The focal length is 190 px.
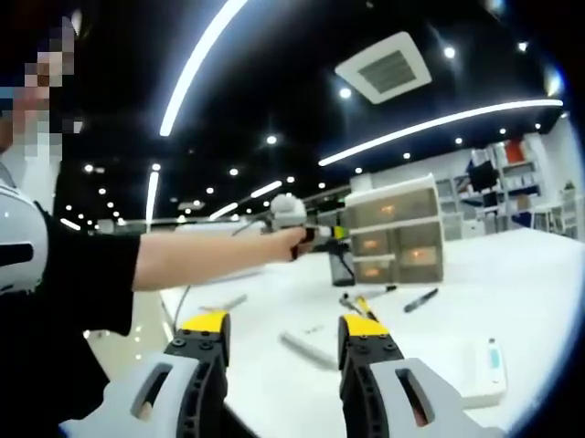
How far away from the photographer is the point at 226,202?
5425 mm

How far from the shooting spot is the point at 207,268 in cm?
29.3

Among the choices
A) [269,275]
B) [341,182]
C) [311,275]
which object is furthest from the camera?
[341,182]

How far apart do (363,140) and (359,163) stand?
126.0 cm

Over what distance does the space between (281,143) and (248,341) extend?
3.790 m

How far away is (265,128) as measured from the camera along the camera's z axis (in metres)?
3.035

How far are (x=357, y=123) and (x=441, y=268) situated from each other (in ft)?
11.307

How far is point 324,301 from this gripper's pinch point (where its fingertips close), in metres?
0.293

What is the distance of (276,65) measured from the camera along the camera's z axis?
170.3cm

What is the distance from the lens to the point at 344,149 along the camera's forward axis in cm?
389.9

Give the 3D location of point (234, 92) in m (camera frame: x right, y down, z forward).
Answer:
(-0.711, -1.793, 2.079)

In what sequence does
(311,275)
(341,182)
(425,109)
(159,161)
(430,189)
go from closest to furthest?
(430,189) < (311,275) < (425,109) < (159,161) < (341,182)

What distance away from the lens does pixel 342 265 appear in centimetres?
48.3

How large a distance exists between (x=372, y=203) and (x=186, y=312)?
504 millimetres

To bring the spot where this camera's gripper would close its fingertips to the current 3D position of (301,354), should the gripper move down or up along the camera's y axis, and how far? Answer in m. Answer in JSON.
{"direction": "down", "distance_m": 0.104}

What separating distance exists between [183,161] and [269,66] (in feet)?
9.019

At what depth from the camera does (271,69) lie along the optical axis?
1.772 metres

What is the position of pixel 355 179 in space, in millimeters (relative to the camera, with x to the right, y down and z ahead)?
(2014, -1395, 5421)

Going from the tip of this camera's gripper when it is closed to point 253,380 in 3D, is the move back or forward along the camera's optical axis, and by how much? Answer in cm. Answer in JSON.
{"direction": "forward", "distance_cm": 2.5}

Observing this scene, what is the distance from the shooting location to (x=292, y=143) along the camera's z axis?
11.855 ft

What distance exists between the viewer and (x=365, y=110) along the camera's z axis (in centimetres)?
261.7

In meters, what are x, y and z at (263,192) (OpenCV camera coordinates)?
(-0.683, -0.948, 5.484)

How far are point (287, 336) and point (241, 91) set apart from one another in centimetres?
276.7

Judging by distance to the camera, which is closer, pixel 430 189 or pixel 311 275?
pixel 430 189

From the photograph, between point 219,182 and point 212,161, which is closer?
point 212,161

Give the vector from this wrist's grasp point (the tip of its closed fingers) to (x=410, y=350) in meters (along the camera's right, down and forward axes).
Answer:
(0.125, 0.083, 0.021)
